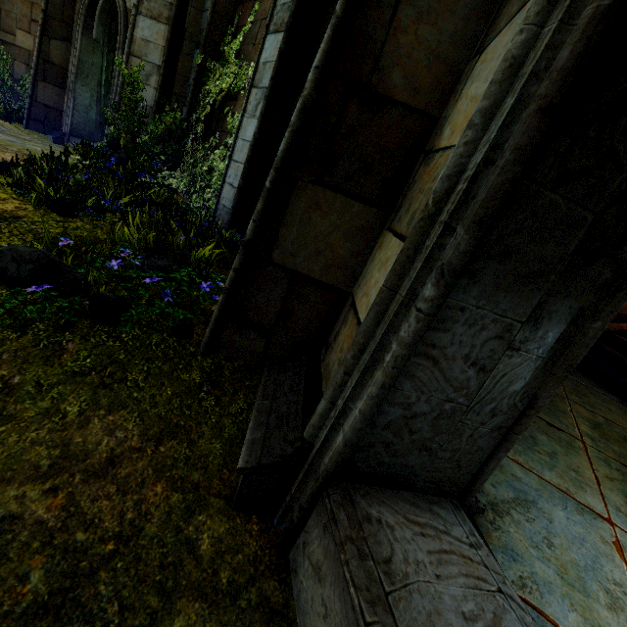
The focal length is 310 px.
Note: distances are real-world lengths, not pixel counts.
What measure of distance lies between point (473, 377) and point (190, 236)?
3.39 meters

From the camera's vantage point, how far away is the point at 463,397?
122 centimetres

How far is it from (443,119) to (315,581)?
2.20m

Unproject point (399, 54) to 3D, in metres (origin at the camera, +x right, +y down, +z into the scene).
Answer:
(0.43, -1.31, 1.59)

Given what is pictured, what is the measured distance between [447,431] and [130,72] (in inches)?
363

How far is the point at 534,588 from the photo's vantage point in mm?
1501

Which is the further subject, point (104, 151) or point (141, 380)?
point (104, 151)

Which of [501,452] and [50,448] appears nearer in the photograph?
[501,452]

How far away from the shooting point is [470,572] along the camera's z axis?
118cm

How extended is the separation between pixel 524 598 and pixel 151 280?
2926 mm

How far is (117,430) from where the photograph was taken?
5.30 feet

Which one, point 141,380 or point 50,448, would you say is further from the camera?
point 141,380

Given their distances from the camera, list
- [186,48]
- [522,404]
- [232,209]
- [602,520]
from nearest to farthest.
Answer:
[522,404] < [602,520] < [232,209] < [186,48]

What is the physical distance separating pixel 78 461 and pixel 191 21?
932 cm

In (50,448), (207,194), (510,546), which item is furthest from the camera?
(207,194)

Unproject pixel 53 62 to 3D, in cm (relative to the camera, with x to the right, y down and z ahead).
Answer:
(-709, -685, 855)

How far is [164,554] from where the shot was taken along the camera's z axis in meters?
1.32

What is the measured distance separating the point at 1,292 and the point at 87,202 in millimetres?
2287

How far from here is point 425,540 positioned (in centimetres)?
124

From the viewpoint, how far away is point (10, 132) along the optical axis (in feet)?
25.8

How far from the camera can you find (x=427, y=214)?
1.08m

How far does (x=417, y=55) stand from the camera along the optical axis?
1584mm

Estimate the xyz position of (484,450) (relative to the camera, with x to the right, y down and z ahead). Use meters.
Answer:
(0.74, 0.59, 1.36)
